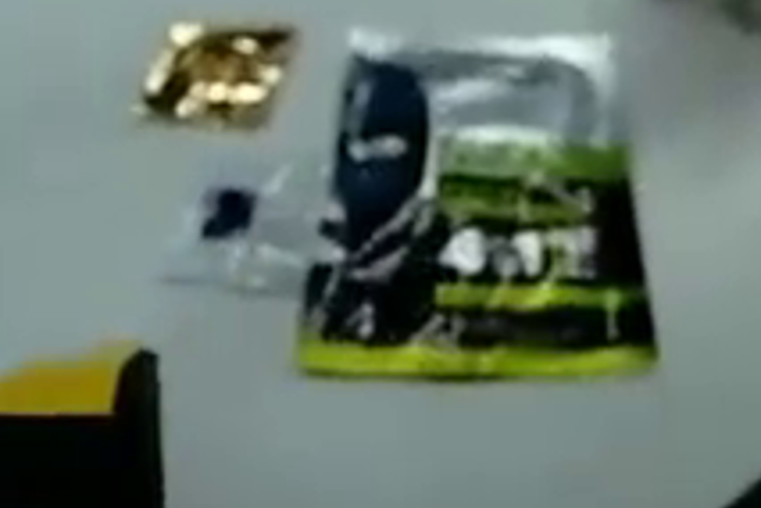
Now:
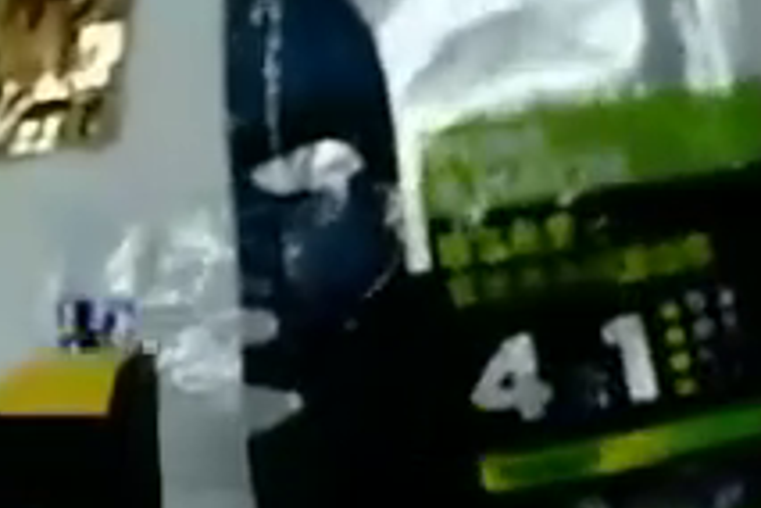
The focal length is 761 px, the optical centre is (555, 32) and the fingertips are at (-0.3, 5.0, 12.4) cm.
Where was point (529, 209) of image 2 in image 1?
[492, 179]
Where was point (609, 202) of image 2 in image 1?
[535, 184]
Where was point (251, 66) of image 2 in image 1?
[355, 100]
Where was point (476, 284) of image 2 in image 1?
[455, 206]
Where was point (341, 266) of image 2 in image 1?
[385, 190]
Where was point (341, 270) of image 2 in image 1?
[385, 192]
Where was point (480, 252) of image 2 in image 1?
[460, 193]
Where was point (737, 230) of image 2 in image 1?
[599, 208]
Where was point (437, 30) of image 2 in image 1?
[461, 100]
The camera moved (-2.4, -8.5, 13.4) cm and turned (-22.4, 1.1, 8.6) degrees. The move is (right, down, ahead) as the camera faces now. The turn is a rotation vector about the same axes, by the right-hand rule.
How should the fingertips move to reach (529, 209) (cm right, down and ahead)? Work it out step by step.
Match in image 1: (492, 179)
Lens distortion: small
With the camera's turn undone = (492, 179) rotated by (22.4, -1.1, -8.6) degrees = (477, -112)
Disparity in y = -112 - 209 = -321 px
Pixels from centre = -112 - 32 = -144 px
Depth = (focal length * move down - pixels from centre * move ahead) / disparity = (761 * (-8.5) - (-144) * 13.4) / (-321) = (-6468.5 - (-1929.6)) / (-321) = -4538.9 / (-321) = 14.1 cm
Right of the camera = (x - centre x) * depth / focal length = (529 - 555) * 14.1 / 761 = -0.5 cm
Down from the camera = (y - centre y) * depth / focal length = (209 - 32) * 14.1 / 761 = 3.3 cm
From the fingertips = (right, down, depth) - fingertips = (-0.5, 3.3, 14.1) - (-0.3, 5.0, 12.4) = (-0.2, -1.7, 1.7) cm
Between the fingers? no
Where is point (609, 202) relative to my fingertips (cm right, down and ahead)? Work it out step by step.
Match in image 1: (535, 184)
Lens distortion: small
With the camera's turn undone = (535, 184) rotated by (22.4, -1.1, -8.6) degrees = (521, -114)
Disparity in y = -114 - 202 = -316 px
Pixels from centre = -114 - 32 = -146 px
Depth = (focal length * move down - pixels from centre * move ahead) / disparity = (761 * (-8.5) - (-146) * 13.4) / (-316) = (-6468.5 - (-1956.4)) / (-316) = -4512.1 / (-316) = 14.3 cm
Right of the camera = (x - centre x) * depth / focal length = (609 - 555) * 14.3 / 761 = 1.0 cm
Down from the camera = (y - centre y) * depth / focal length = (202 - 32) * 14.3 / 761 = 3.2 cm
From the fingertips = (right, down, depth) - fingertips = (1.0, 3.2, 14.3) - (-0.3, 5.0, 12.4) = (1.3, -1.8, 1.9) cm
Between the fingers? no
